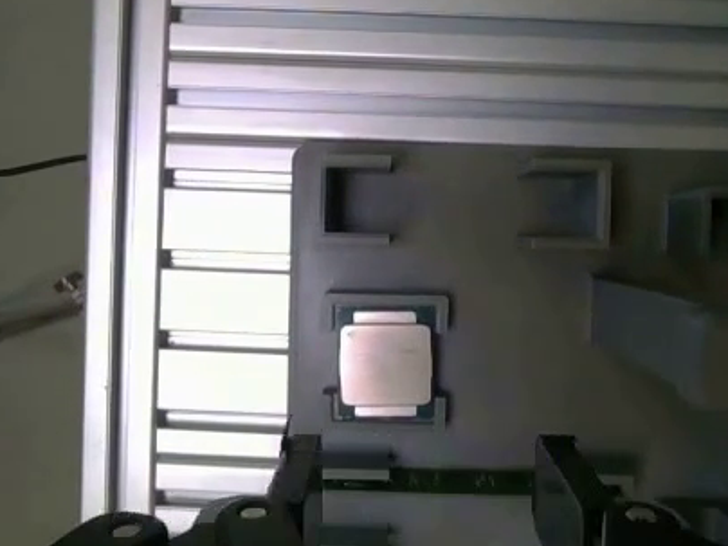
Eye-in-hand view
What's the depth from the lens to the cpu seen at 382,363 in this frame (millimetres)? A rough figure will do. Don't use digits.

Three hundred twenty-eight millimetres

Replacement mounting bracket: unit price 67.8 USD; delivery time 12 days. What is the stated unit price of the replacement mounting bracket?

The stated unit price is 67.8 USD.

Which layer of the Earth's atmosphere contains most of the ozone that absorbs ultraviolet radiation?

The stratosphere contains most of the ozone that absorbs ultraviolet radiation.

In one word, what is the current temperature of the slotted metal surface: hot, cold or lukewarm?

Indeterminable

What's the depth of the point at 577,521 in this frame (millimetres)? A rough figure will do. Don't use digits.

One hundred twenty-two millimetres

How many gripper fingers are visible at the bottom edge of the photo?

Two gripper fingers.

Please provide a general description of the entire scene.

The photo looks down on a dark grey plate with several raised holders, resting on a slotted metal surface. A square component with a pale metallic top sits in one of the holders. Black gripper fingers reach in from the bottom edge, and a plain floor-like area with a dark cable is visible on the left.

